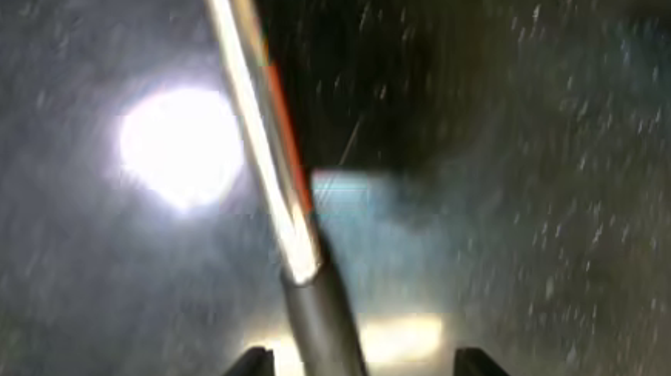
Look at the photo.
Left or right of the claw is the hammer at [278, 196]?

Left.

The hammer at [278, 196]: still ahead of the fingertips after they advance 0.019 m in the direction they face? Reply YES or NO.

YES.

